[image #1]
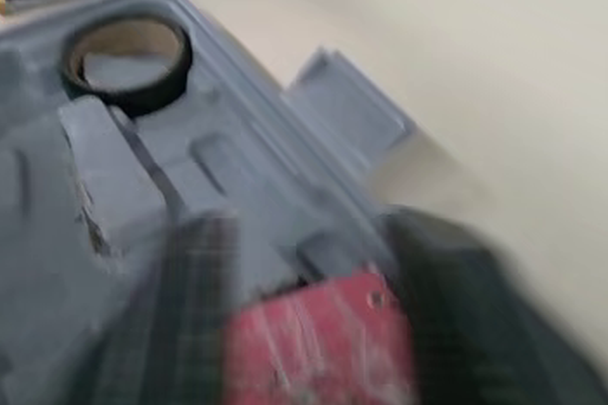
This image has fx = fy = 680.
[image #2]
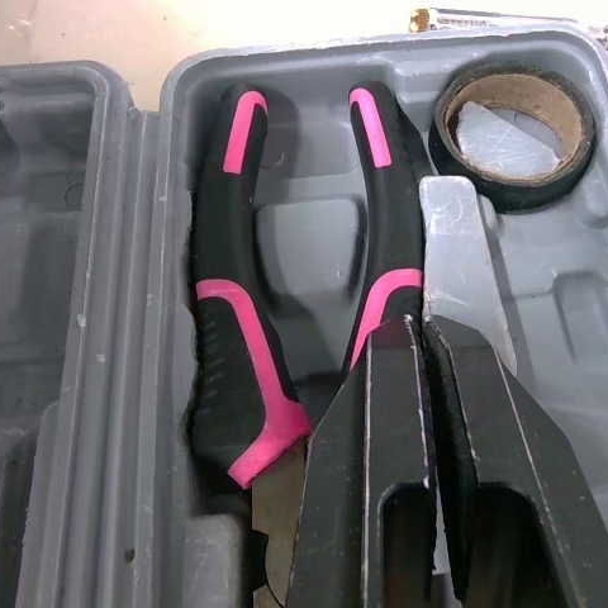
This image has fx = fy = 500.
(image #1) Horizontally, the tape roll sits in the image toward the left.
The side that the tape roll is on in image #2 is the right.
